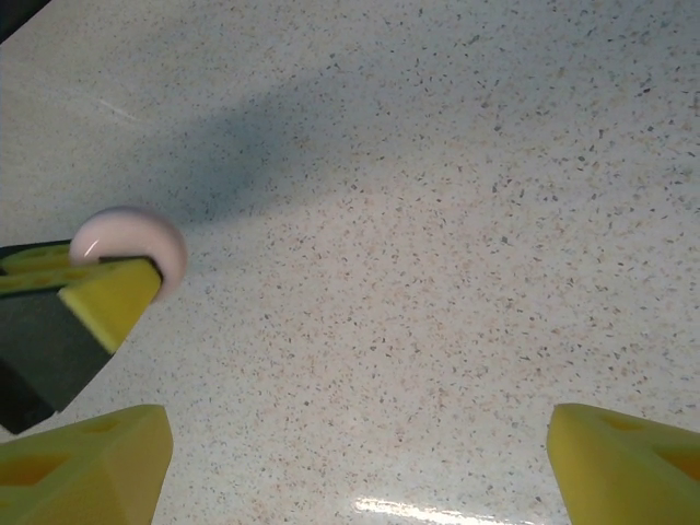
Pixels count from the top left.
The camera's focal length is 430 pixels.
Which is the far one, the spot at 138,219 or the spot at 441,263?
The spot at 441,263

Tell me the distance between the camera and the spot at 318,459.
Approx. 0.308 m

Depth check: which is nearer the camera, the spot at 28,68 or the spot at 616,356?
The spot at 616,356

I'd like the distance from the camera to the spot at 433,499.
Approx. 0.263 m

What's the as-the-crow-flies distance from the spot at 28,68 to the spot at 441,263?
Approx. 0.668 m

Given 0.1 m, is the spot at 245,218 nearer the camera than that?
No

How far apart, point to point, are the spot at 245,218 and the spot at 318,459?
Approx. 0.199 m

